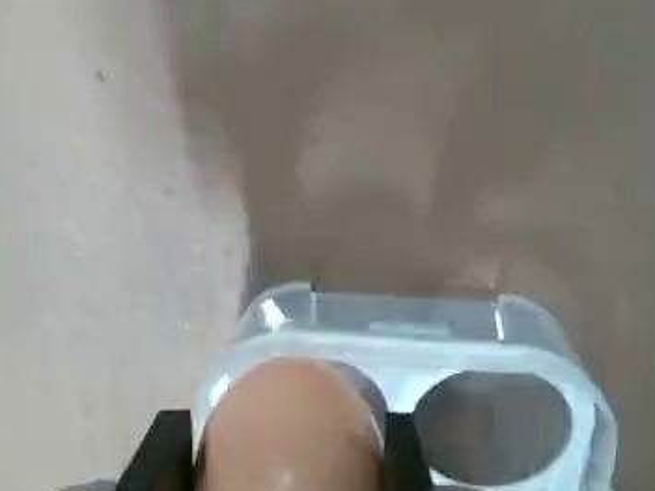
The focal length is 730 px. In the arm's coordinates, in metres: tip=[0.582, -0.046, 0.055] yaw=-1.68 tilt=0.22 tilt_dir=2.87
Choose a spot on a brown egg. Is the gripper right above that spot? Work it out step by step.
Brown egg: at (286, 448)
Where the gripper would land: (289, 446)
Gap right in the image ≈ 0.002 m
Gap up in the image ≈ 0.010 m
Image right, in the arm's axes = (cos(yaw), sin(yaw)) = (cos(-1.68), sin(-1.68)) = (-0.109, -0.994)
Image up, in the arm's axes = (-sin(yaw), cos(yaw)) = (0.994, -0.109)
Move = gap right · image right + gap up · image up = 0.002 · (-0.109, -0.994) + 0.010 · (0.994, -0.109) = (0.010, -0.003) m
Target = tip + move = (0.582, -0.046) + (0.010, -0.003) = (0.592, -0.049) m
Length of the move = √(0.010² + (-0.003)²) = 0.010 m
Lined up (within 0.02 m)? 0.010 < 0.02, so yes
